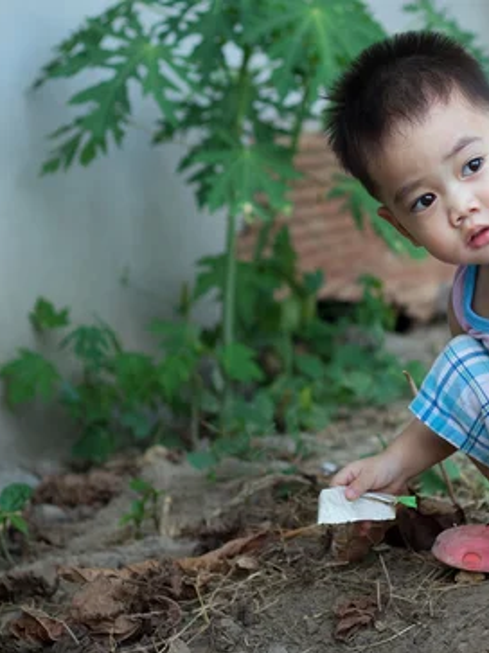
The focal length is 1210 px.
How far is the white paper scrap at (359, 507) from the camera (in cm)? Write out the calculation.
Opposite edges: (317, 505), (396, 505)
Actual span ≈ 14.9 cm
Span in the image = 396 − 317 = 79 px
Distance from the camera = focal length × actual span ÷ span in the image = 1210 × 14.9 ÷ 79 = 228.2 cm
